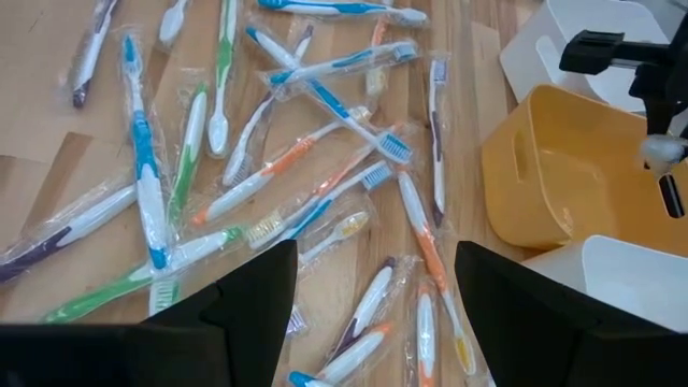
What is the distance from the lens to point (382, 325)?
10.23 inches

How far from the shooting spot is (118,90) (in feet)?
0.847

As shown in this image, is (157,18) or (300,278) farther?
(157,18)

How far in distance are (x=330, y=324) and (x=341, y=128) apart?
0.534 ft

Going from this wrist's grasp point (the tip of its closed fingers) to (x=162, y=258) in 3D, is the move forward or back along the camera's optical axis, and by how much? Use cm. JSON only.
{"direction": "forward", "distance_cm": 10.5}

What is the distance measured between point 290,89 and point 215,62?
6.8 centimetres

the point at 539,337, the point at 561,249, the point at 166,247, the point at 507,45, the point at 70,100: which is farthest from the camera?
the point at 507,45

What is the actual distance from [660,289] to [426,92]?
30.4 cm

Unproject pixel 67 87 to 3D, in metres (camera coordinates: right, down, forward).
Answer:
(-0.198, -0.077, 0.247)

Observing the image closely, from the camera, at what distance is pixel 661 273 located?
1.018 feet

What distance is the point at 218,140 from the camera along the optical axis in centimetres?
26.2

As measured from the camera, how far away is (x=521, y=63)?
40.2 centimetres

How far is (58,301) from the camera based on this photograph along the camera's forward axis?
205mm

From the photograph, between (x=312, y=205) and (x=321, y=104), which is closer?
(x=312, y=205)

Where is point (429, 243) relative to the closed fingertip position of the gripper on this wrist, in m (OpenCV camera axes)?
(0.063, 0.023, 0.192)

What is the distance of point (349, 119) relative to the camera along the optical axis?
11.96 inches

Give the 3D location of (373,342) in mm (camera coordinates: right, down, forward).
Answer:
(21, 104, 248)

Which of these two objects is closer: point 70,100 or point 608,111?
point 70,100

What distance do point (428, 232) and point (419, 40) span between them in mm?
228

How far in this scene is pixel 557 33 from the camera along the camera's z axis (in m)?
0.358

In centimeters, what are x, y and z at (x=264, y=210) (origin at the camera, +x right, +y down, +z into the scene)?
(-6.0, 1.1, 26.4)

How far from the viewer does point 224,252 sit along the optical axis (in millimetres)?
238

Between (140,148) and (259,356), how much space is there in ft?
0.703

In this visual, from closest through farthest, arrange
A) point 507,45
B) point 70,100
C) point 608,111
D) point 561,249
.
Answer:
point 70,100 < point 561,249 < point 608,111 < point 507,45

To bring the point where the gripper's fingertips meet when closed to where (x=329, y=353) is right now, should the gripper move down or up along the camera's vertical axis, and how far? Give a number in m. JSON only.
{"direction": "down", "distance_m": 0.094}

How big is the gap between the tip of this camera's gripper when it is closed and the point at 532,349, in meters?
0.050

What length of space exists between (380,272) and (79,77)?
0.264m
